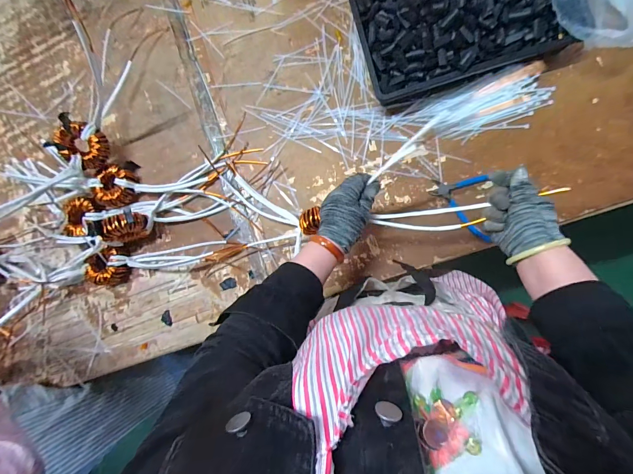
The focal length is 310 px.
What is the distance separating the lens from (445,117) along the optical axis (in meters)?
0.59

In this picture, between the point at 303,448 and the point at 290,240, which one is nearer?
the point at 303,448

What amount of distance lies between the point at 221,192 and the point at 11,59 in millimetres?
663

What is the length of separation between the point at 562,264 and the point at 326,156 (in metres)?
0.43

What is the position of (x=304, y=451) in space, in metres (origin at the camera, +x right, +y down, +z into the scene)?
(-0.007, 0.124, 0.177)

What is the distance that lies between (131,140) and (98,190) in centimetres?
13.2

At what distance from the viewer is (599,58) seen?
0.55 meters

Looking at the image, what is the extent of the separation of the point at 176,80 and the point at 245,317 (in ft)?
1.91

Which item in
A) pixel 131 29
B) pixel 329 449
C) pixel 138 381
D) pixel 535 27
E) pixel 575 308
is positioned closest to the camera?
pixel 329 449

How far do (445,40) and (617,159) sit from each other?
0.38 m

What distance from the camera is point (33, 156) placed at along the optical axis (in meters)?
0.73

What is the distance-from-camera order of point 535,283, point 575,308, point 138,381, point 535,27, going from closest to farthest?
point 575,308
point 535,283
point 535,27
point 138,381

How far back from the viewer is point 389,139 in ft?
2.01

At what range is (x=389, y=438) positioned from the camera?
0.18 meters

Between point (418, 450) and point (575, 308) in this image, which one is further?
point (575, 308)

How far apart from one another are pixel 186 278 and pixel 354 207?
427 mm

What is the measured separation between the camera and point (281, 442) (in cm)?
18.9

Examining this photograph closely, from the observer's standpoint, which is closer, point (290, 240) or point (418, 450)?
point (418, 450)

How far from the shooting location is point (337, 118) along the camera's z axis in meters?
0.62

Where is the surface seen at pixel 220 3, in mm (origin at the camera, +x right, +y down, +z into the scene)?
(-208, -507, 665)

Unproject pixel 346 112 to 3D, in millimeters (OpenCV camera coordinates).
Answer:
(61, -253, 622)

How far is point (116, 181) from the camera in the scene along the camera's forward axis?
64.8 centimetres

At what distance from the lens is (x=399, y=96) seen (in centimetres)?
56.4
